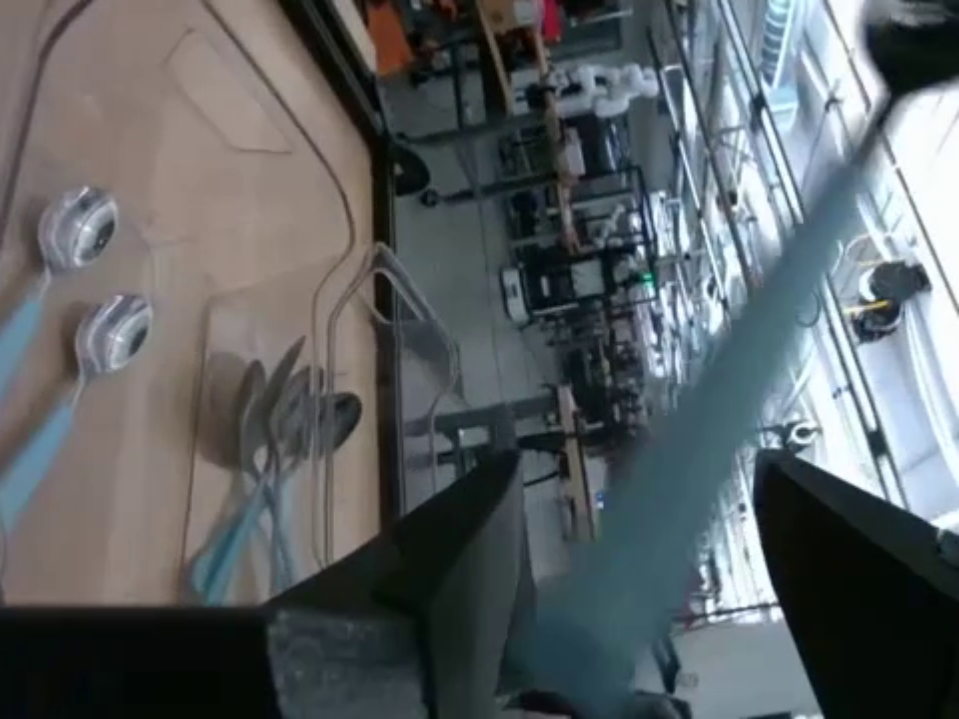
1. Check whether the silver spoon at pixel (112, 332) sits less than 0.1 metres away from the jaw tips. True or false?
False.
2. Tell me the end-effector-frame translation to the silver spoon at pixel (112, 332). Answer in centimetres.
left by 21.9; down by 3.3; forward by 17.8
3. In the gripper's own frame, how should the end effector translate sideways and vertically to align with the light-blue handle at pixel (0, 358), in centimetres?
left by 22.8; down by 2.8
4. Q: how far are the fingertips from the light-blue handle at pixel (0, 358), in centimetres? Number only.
26.5
